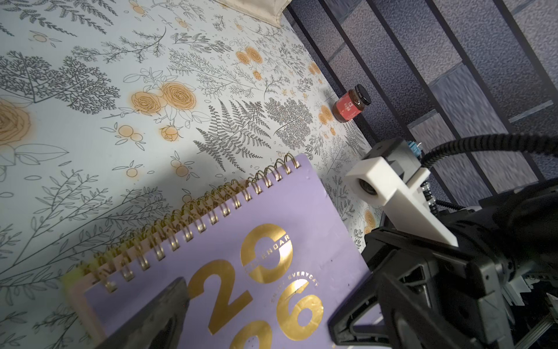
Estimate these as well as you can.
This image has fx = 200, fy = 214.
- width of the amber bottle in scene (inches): 2.3
